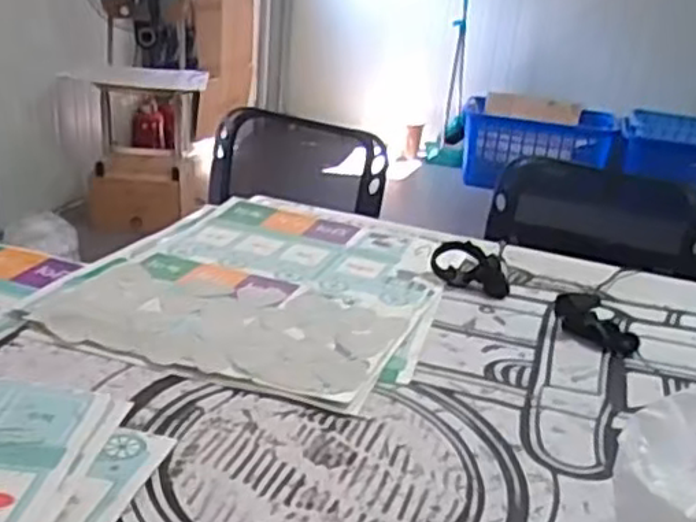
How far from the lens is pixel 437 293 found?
1.070m

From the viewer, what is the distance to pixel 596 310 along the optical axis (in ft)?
3.388

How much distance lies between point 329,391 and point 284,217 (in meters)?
0.489

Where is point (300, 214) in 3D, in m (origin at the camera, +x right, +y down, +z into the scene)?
(-0.073, -0.070, 1.265)

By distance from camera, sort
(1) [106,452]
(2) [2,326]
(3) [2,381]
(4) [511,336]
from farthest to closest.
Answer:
(4) [511,336], (2) [2,326], (3) [2,381], (1) [106,452]

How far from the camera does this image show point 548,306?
3.424 ft

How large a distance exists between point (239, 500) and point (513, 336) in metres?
0.447

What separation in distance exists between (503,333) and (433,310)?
9.3 cm

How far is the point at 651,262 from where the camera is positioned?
1643 mm

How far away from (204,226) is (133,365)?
413 mm

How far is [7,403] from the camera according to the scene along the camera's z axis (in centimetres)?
73.9

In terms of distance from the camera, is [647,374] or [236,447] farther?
[647,374]

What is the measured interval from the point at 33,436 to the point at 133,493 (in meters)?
0.119

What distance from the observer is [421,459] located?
28.61 inches

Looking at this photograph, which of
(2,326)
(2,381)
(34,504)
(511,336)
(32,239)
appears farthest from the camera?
(32,239)

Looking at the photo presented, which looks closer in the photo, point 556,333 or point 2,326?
point 2,326

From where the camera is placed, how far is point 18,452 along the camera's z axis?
0.677 meters

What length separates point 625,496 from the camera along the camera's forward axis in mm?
509

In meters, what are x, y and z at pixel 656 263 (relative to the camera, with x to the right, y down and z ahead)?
(0.618, 0.007, 1.641)

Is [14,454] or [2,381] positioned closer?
[14,454]

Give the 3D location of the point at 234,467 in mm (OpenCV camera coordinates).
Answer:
(-97, 178, 691)

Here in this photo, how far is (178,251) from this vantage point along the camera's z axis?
1120 millimetres

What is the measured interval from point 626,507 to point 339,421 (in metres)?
0.322
